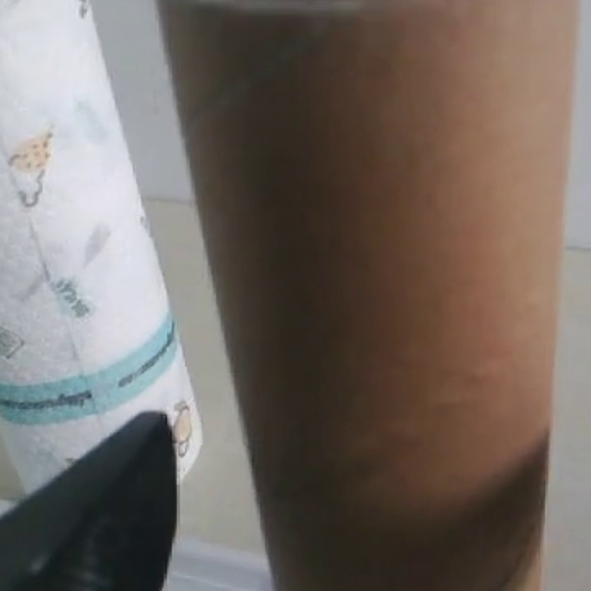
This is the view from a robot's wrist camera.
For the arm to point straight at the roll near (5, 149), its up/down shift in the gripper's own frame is 8 millimetres up.
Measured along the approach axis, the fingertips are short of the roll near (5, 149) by 174 millimetres.
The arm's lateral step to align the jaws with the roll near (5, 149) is 135 millimetres left.
